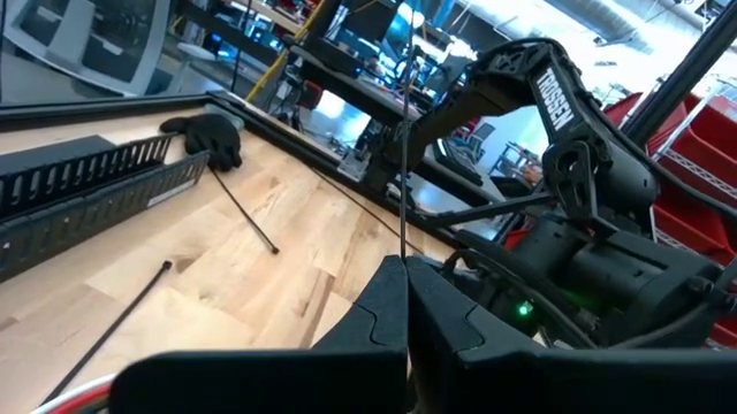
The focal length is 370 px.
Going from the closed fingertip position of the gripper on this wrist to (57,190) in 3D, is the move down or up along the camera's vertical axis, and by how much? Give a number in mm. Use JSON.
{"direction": "up", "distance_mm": 36}

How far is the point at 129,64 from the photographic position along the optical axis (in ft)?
4.802

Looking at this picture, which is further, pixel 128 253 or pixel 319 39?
pixel 319 39

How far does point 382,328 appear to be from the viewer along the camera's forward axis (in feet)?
0.208

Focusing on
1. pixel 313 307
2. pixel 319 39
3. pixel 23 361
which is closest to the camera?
pixel 23 361

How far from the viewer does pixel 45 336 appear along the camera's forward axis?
0.221 m

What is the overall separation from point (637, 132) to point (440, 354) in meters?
0.757

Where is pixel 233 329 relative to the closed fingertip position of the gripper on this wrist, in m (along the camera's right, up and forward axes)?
(-0.121, -0.077, 0.189)

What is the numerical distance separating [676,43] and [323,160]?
183.17 inches

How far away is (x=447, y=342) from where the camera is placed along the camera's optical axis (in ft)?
0.208

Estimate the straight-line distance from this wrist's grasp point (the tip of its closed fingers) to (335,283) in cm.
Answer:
33.2

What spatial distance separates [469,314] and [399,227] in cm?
62.8

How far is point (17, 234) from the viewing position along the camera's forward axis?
0.233m

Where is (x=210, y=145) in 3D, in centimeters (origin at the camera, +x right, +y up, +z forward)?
(-22.6, 9.2, 52.1)

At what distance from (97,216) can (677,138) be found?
2515 millimetres

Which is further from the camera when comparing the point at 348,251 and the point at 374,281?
the point at 348,251

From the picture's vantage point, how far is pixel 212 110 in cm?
69.4

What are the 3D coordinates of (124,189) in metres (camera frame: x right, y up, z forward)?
(-0.214, 0.019, 0.320)

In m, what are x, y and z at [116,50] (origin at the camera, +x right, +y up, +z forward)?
(-0.991, 0.626, 1.433)

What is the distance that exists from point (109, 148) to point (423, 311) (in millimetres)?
391

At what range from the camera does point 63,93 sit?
6.201 ft

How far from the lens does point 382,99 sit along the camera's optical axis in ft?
3.673

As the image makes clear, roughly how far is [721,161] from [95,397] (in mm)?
2690

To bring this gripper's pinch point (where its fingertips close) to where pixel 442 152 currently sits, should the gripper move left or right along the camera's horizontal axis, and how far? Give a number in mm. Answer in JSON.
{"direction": "right", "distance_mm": 214}

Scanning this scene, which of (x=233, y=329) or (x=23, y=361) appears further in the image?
(x=233, y=329)

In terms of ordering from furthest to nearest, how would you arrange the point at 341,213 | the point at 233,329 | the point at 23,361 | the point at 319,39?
the point at 319,39 > the point at 341,213 > the point at 233,329 > the point at 23,361

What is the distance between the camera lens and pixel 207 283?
32.7 cm
